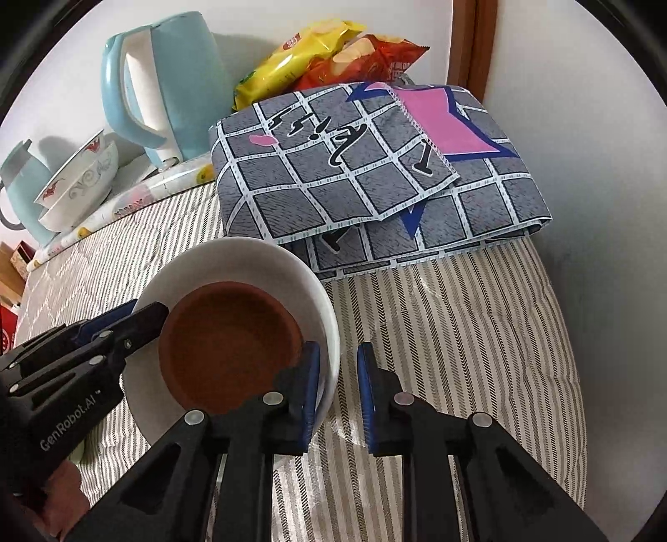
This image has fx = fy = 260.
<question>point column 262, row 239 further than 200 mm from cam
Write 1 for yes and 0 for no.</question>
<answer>0</answer>
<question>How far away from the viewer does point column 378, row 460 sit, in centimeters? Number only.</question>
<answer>12.6</answer>
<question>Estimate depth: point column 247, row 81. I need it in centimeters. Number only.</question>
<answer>22.9</answer>
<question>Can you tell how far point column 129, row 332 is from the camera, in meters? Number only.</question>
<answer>0.097</answer>
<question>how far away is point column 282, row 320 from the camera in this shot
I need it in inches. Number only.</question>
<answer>4.9</answer>
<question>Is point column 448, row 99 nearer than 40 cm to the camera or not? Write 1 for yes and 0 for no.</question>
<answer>1</answer>
